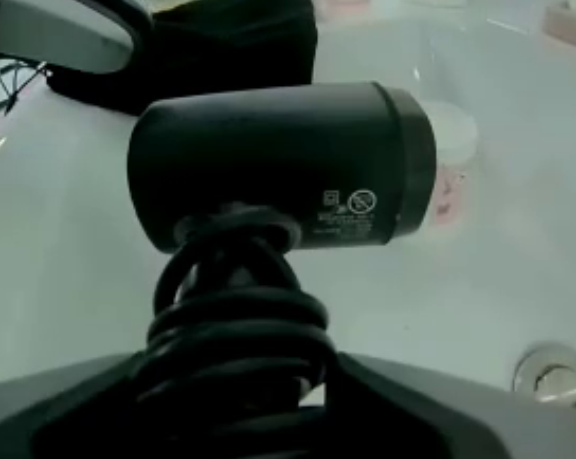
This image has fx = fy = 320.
* **range to the spot at x=274, y=335:** 9 centimetres
* **the spot at x=202, y=369 depth from viewpoint:** 8 centimetres
* **depth reading for the spot at x=115, y=339:** 21 centimetres
* **est. distance the spot at x=202, y=369 to the spot at x=384, y=259:** 18 centimetres
